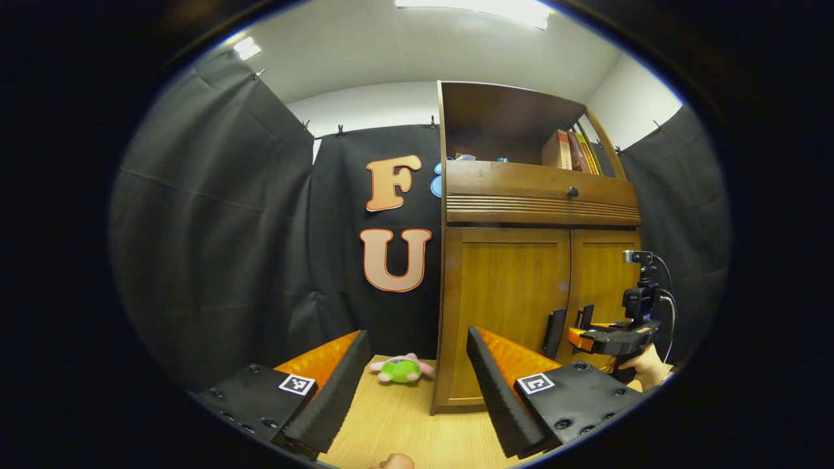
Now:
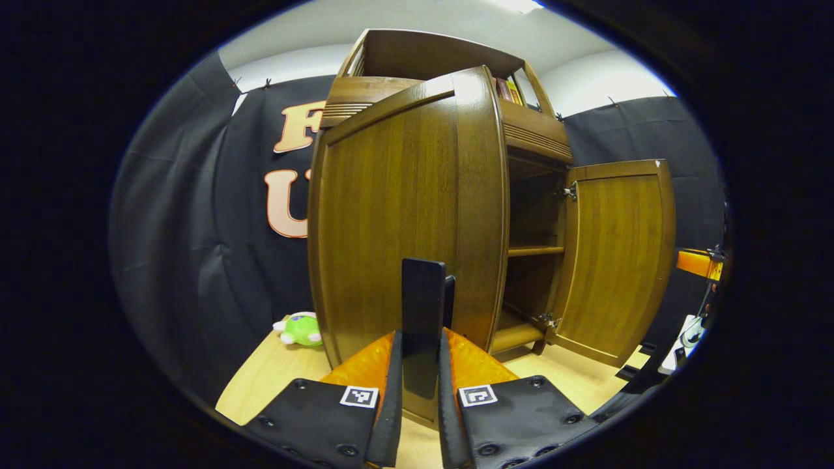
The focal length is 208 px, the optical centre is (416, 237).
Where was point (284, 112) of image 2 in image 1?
[369, 167]
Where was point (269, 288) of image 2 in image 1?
[358, 331]
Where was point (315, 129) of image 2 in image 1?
[406, 190]
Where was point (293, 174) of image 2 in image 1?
[389, 234]
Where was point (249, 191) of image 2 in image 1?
[343, 245]
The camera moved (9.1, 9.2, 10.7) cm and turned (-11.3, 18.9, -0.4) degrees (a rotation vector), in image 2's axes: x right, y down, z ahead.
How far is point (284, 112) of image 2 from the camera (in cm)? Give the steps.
Same point in image 1: (369, 167)
Lens distortion: too large to triangulate
Depth by eye ≈ 67.7 cm
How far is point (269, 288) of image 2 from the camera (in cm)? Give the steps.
Same point in image 1: (358, 331)
Lens distortion: too large to triangulate
Depth by eye ≈ 77.2 cm
